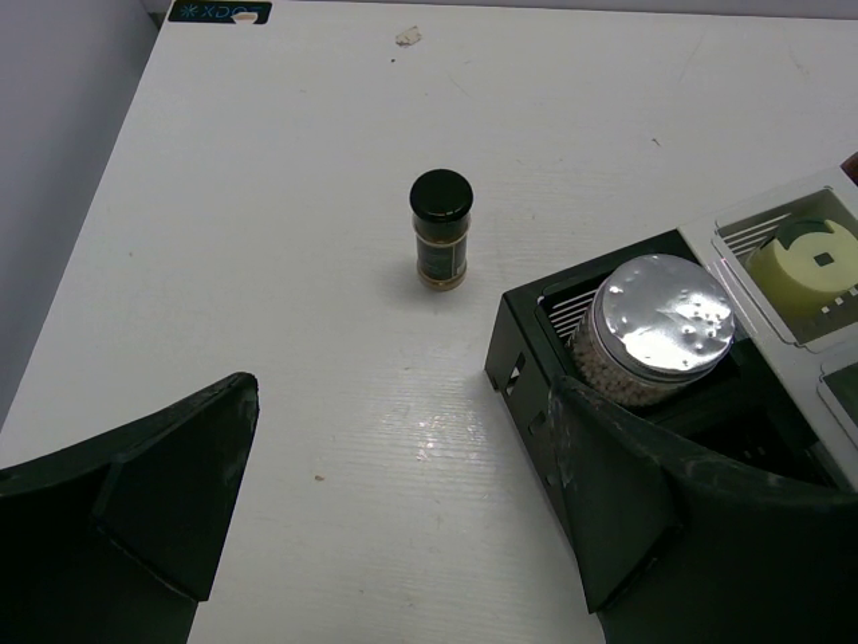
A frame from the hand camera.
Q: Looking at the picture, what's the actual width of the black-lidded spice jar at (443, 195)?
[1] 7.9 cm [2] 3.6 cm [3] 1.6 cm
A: 2
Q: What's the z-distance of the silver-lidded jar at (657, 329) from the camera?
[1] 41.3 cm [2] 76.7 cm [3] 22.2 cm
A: 3
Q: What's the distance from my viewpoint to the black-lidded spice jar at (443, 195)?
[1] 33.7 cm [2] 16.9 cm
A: 1
